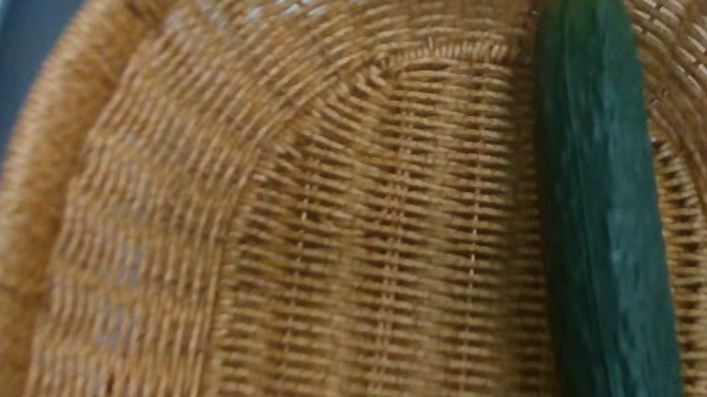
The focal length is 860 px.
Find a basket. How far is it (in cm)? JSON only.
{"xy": [287, 287], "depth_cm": 30.3}
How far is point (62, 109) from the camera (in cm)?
25.7
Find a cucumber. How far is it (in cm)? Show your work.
Position in the image: (611, 287)
Edges: (549, 279), (666, 262)
Apparent size = sqrt((666 - 549)**2 + (279 - 262)**2) = 118 px
Real size ~ 3.5 cm
Depth = focal length * real size / apparent size = 860 * 3.5 / 118 = 25.5 cm
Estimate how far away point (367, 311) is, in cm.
30.0
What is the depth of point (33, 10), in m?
0.34
